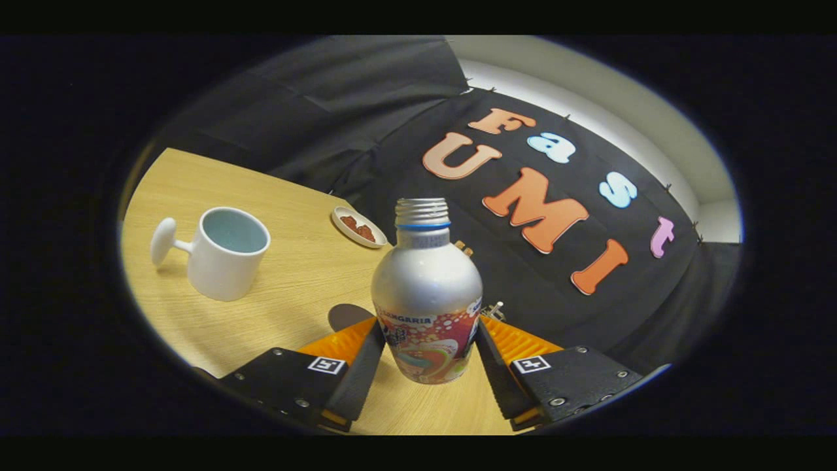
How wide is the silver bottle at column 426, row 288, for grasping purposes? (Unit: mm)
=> approximately 61 millimetres
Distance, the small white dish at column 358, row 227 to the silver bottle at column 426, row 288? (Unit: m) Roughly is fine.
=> approximately 0.55 metres
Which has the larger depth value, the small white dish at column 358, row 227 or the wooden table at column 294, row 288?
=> the small white dish
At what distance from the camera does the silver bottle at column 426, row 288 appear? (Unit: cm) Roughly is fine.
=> approximately 10 centimetres
